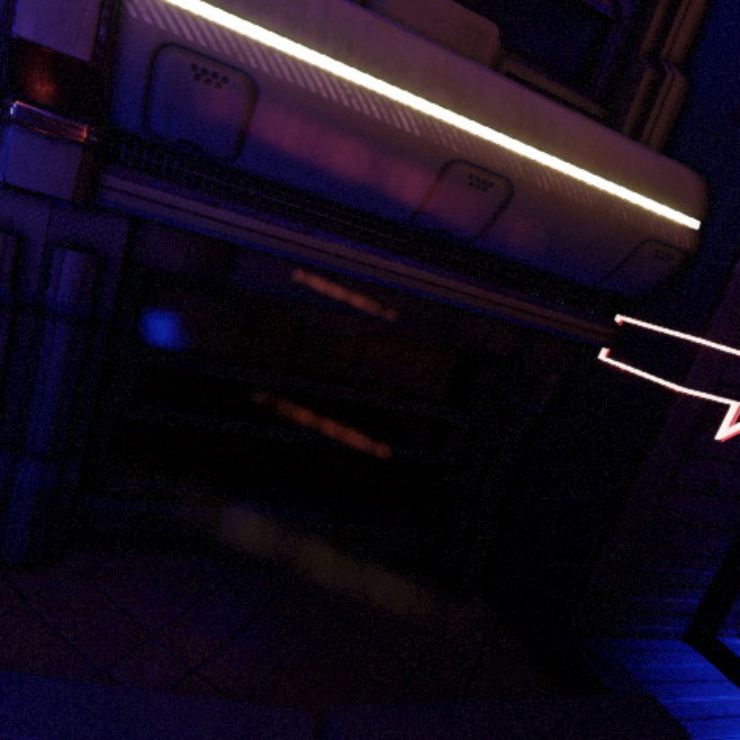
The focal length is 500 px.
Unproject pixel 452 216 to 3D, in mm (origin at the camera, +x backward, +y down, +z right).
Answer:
(-3711, -1144, 598)

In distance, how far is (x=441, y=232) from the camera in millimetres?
3869

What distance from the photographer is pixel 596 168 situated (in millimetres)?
3839

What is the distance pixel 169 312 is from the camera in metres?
4.26

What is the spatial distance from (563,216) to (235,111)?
2497 mm

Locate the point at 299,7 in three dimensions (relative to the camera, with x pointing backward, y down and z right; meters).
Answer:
(-2.84, -2.14, -0.42)

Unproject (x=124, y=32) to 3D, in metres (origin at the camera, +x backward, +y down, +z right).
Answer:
(-2.52, -1.82, -1.32)

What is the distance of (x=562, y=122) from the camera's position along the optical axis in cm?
370

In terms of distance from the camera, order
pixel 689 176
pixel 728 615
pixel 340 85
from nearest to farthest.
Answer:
pixel 340 85 < pixel 689 176 < pixel 728 615

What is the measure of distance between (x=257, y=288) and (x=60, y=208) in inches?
62.9

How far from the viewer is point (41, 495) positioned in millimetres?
3805

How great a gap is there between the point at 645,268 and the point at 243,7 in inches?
144

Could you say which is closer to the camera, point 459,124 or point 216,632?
point 459,124

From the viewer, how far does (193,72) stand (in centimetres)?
271

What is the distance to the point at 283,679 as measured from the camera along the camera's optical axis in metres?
3.86

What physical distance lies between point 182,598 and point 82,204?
3.26 metres

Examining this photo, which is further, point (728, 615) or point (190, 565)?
point (728, 615)

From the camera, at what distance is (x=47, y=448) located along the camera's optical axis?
3.86 metres

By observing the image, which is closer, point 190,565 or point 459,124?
point 459,124

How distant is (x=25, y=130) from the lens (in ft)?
8.39

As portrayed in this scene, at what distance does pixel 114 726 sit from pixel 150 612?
1.86 meters

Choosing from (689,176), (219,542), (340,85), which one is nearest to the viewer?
(340,85)

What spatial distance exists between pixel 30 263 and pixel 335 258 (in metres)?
2.17
